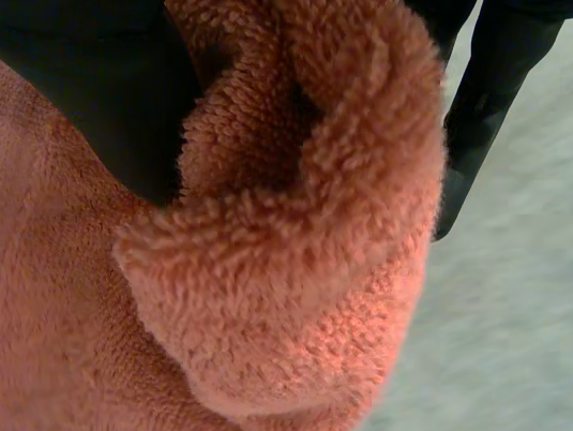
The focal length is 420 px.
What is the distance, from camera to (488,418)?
0.49m

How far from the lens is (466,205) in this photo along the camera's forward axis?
57.1 centimetres

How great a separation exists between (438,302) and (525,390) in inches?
5.54

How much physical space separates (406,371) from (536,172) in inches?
12.41

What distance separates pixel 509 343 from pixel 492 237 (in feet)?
0.45

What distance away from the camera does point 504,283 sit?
52.6cm

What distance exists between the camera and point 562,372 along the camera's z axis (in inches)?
18.74

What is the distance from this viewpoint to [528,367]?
49.0cm

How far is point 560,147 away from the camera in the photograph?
0.55m

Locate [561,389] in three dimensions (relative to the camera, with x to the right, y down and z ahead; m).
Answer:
(0.321, 0.203, 0.472)

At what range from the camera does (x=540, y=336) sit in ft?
1.62

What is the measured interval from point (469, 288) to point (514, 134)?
8.82 inches

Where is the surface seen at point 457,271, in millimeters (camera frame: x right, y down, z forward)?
(227, 75, 550)

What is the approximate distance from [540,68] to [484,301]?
1.119 ft

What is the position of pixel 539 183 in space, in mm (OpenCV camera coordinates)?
(334, -42, 545)

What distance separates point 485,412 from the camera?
493 millimetres

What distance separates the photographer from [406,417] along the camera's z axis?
1.715 ft
